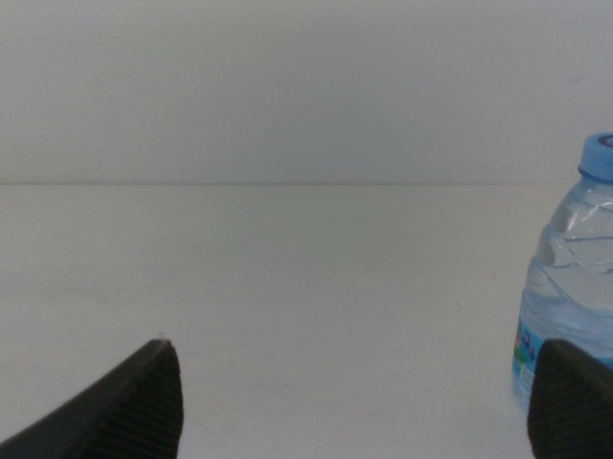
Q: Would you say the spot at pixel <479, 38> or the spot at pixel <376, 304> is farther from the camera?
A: The spot at pixel <479, 38>
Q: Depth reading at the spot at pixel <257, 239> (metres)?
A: 0.521 m
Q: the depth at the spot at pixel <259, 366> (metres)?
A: 0.375 m
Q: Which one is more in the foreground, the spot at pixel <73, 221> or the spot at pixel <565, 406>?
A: The spot at pixel <565, 406>
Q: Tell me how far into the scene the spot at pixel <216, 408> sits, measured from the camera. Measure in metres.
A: 0.343 m
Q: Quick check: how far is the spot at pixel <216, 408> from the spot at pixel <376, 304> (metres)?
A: 0.145 m
